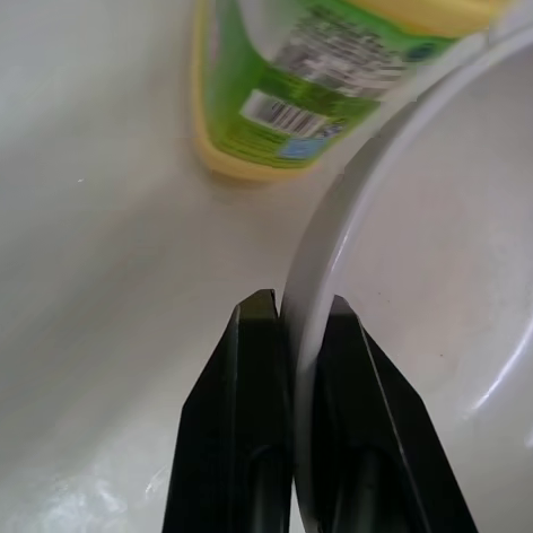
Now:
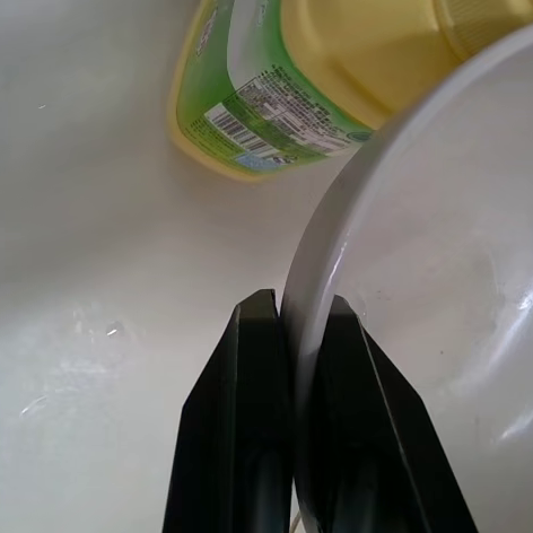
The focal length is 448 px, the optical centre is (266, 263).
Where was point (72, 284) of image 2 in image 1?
[157, 343]
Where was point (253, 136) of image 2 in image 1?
[297, 111]
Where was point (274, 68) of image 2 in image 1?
[311, 10]
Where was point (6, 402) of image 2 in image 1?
[128, 488]
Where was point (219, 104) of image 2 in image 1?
[253, 91]
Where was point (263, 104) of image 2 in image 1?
[303, 62]
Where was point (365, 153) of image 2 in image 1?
on the gripper
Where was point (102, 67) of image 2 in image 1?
[119, 123]
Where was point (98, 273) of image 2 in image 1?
[178, 324]
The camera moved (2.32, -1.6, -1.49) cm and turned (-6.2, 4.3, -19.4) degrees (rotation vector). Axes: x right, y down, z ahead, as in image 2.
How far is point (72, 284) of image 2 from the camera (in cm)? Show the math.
Match in image 1: (157, 343)
Lens distortion: small
With the camera's turn undone = (157, 343) rotated by (6.2, -4.3, 19.4) degrees = (110, 249)
Shift in x = 110 - 72 = 38 px
Pixels from centre = 110 - 266 = -156 px
Depth = (focal length * move right - pixels from centre * move ahead) / shift = (448 * 2.32 - (-156) * (-1.49)) / 38 = (1039.36 - 232.44) / 38 = 806.92 / 38 = 21.2 cm
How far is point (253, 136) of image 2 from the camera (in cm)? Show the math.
Match in image 1: (297, 111)
Lens distortion: small
With the camera's turn undone = (297, 111) rotated by (6.2, -4.3, 19.4) degrees = (323, 71)
Shift in x = 323 - 253 = 70 px
Pixels from centre = 323 - 266 = 57 px
Depth = (focal length * move right - pixels from centre * move ahead) / shift = (448 * 2.32 - 57 * (-1.49)) / 70 = (1039.36 - (-84.93)) / 70 = 1124.29 / 70 = 16.1 cm
